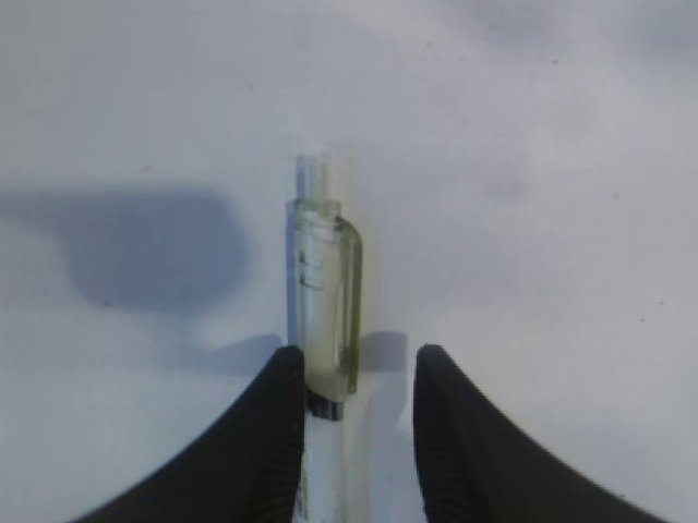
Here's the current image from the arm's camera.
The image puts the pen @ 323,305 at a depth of 5 inches.
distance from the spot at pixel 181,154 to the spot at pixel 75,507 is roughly 4 inches
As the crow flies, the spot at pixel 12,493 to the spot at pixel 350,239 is 4 inches.
